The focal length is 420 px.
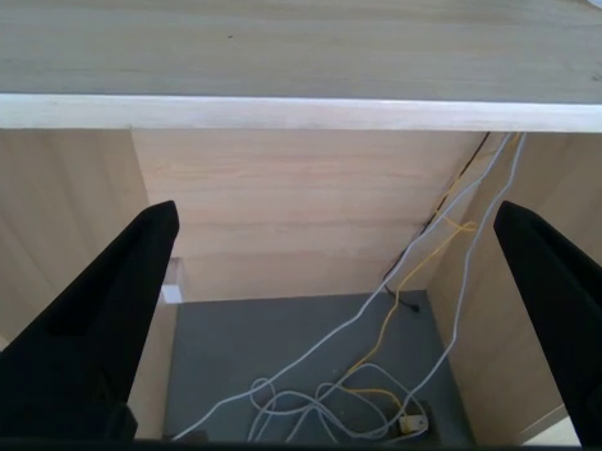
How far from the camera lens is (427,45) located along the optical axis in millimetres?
235

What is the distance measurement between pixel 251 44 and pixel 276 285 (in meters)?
0.989

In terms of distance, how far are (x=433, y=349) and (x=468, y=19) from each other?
1.048 m

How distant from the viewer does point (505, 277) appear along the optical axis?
897 mm

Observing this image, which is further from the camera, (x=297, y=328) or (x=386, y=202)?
(x=297, y=328)

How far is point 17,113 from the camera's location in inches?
7.10

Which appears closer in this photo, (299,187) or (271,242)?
(299,187)

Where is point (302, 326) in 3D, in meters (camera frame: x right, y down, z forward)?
(0.005, 0.287, 1.184)

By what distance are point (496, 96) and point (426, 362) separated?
1073mm

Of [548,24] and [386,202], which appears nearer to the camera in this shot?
[548,24]

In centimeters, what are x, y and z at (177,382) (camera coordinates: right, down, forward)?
(-31.4, 40.2, 107.0)

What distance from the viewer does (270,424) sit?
1022mm

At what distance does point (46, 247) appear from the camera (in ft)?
1.495

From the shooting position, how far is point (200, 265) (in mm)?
1069

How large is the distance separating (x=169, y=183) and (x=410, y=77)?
73.5 cm

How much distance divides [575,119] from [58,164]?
1.661 feet

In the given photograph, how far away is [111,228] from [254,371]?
60.9cm

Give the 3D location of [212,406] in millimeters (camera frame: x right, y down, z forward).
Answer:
(-217, 451, 1038)

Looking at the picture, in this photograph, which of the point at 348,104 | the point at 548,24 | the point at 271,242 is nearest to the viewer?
the point at 348,104

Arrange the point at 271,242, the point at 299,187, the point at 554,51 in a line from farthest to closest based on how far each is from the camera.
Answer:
the point at 271,242, the point at 299,187, the point at 554,51

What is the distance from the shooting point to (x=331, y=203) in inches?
38.28

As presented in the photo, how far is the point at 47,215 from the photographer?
1.518ft

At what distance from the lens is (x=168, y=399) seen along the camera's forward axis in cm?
104.3
